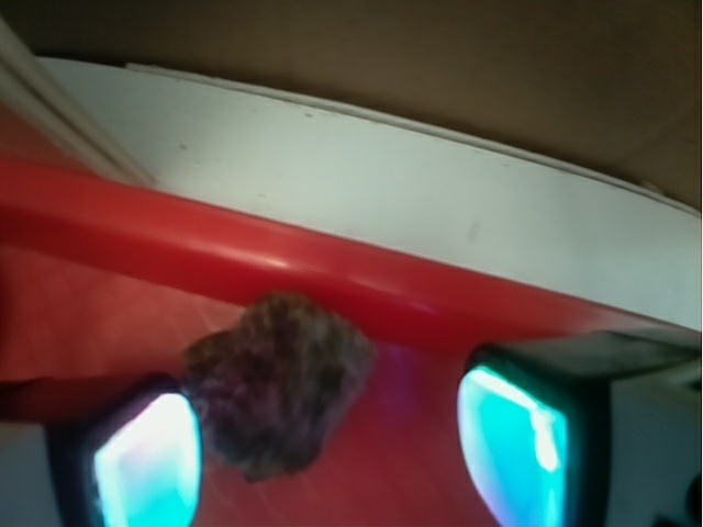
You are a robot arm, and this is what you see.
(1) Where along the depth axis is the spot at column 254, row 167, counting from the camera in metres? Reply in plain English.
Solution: 0.101 m.
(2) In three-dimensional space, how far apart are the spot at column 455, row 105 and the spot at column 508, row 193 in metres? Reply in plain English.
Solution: 0.030 m
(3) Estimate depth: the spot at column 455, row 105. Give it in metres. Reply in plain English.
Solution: It's 0.093 m away.
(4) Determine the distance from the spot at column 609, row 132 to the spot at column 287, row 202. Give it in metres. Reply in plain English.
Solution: I'd say 0.087 m.
